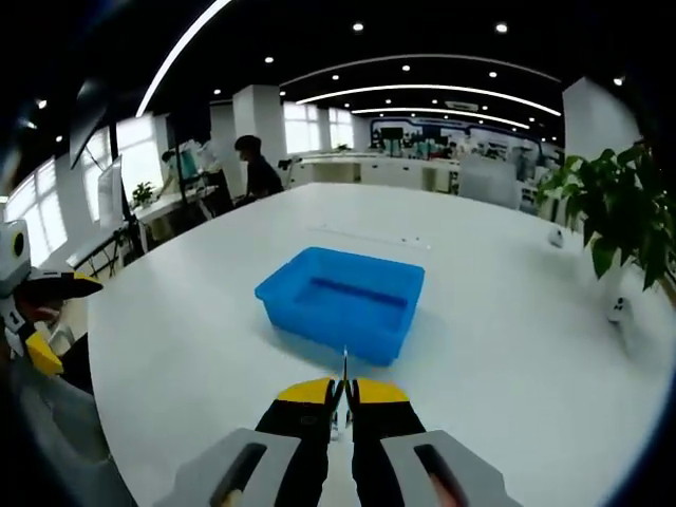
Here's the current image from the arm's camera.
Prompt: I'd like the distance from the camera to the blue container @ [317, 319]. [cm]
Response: About 21.1 cm.

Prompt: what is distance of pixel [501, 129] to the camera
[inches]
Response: About 135.0 in.

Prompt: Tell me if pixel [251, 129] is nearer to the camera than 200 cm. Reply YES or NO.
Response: NO.

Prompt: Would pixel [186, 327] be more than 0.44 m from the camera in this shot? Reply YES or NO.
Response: NO.

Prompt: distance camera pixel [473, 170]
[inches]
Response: About 47.4 in.

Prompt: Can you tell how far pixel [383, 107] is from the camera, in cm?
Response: About 455.4 cm.

